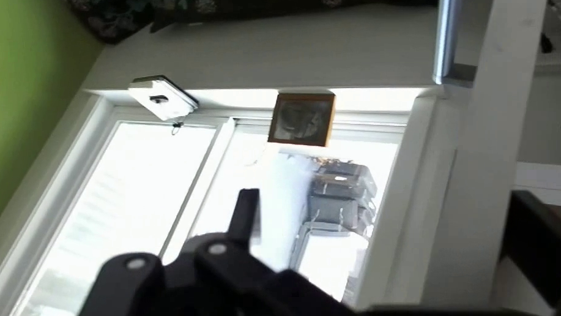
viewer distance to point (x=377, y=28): 1.22 m.
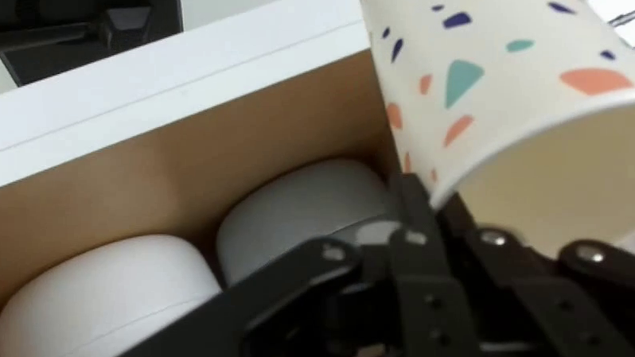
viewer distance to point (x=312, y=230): 0.48 m.
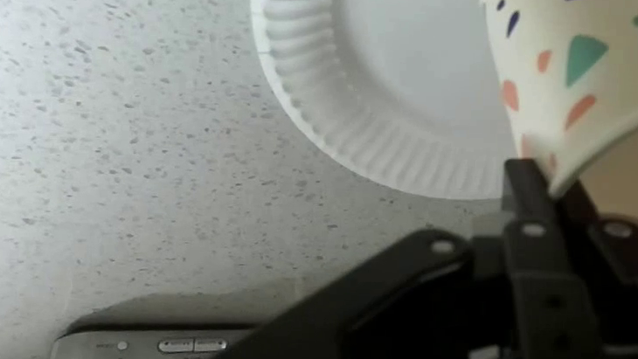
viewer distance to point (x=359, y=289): 0.11 m.
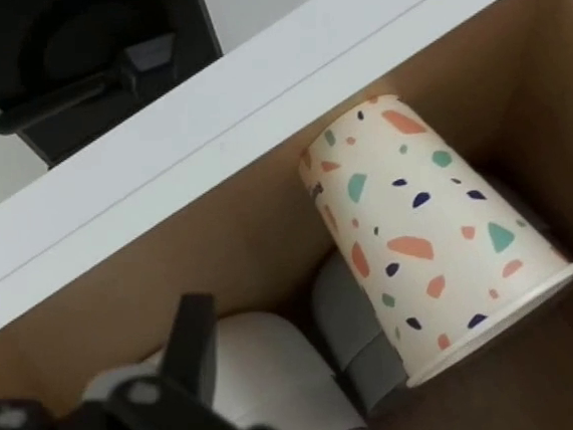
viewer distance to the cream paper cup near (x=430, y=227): 0.30 m.
